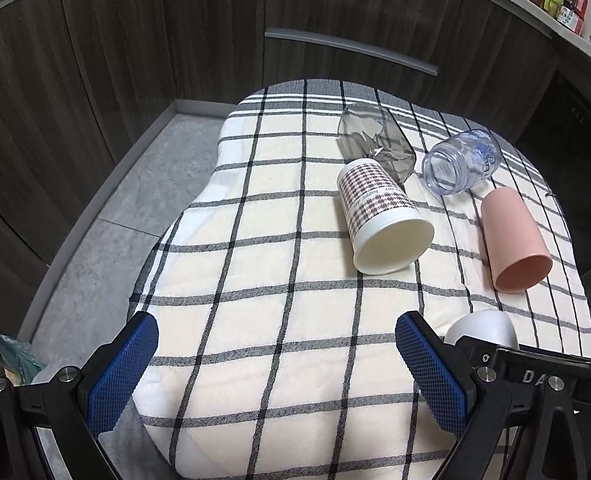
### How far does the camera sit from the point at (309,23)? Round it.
73cm.

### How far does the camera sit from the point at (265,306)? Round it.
23cm.

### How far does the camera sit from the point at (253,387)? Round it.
19cm.

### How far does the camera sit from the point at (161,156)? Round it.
99cm.

